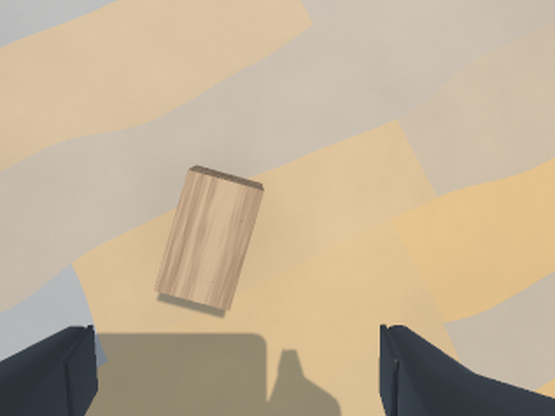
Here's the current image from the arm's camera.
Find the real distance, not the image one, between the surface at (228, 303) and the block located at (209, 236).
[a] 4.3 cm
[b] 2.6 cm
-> [b]
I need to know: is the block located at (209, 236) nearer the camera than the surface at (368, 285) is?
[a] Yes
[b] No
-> [a]
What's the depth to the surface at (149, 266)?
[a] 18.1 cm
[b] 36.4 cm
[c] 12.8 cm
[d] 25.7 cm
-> [d]
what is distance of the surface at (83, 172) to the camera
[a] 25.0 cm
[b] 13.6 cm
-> [a]
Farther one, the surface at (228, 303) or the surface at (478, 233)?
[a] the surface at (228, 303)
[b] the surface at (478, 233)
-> [b]
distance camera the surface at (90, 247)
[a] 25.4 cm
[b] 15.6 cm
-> [a]
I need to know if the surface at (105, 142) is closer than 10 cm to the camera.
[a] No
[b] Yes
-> [a]
